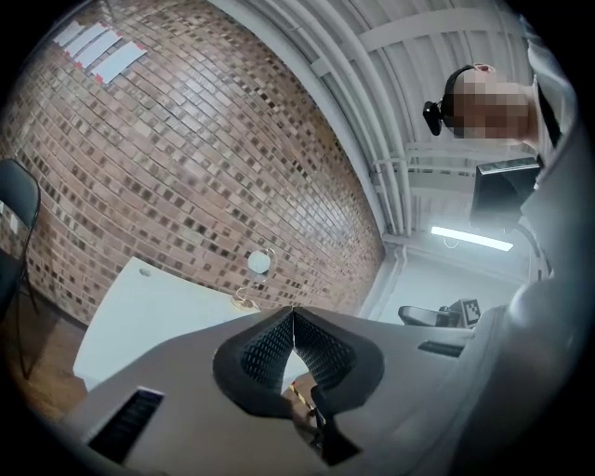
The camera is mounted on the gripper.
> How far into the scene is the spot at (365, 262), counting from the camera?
About 2300 mm.
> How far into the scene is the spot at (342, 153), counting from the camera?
About 1292 mm.
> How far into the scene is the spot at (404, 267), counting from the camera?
About 2661 mm.
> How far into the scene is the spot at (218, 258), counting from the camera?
About 788 mm.
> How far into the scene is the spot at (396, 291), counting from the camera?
About 2524 mm.
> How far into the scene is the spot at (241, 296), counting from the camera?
About 934 mm.
